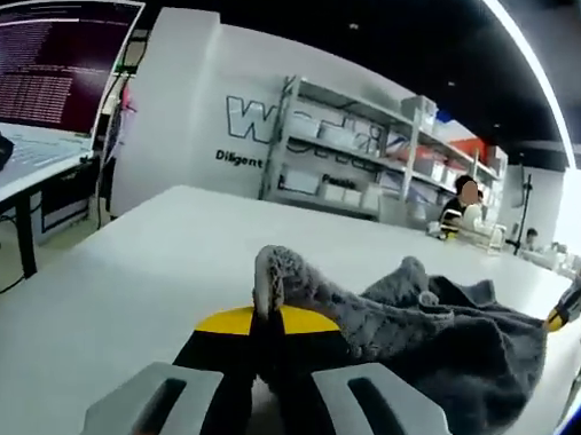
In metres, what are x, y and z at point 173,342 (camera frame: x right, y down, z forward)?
(-0.096, 0.110, 0.171)

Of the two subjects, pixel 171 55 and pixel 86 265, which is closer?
pixel 86 265

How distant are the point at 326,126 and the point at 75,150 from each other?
261.1 cm

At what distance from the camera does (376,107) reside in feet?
7.609

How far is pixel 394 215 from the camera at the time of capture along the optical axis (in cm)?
194.1

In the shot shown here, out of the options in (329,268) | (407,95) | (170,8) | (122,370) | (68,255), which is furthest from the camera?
(407,95)

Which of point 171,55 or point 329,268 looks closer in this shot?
point 329,268

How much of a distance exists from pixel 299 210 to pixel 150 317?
3.028ft

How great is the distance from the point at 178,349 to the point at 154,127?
2551mm

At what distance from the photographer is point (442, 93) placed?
2.799 m

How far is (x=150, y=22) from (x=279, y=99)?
2233mm

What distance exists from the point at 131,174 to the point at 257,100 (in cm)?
163.4

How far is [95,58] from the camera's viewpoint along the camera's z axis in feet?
0.621

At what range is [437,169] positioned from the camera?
2.788 m

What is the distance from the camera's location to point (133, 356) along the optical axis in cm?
13.6

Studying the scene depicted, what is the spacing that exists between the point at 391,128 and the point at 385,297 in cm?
330.1

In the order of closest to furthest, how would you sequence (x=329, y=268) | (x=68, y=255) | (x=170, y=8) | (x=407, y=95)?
1. (x=68, y=255)
2. (x=329, y=268)
3. (x=170, y=8)
4. (x=407, y=95)

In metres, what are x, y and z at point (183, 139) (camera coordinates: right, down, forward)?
(-1.100, -0.812, 2.263)

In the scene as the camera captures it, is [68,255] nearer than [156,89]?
Yes

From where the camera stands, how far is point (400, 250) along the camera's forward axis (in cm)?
74.1

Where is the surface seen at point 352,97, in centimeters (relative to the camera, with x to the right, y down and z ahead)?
(66.5, -121.2, 223.5)

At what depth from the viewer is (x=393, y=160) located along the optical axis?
3.111 m

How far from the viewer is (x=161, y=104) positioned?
6.773 feet
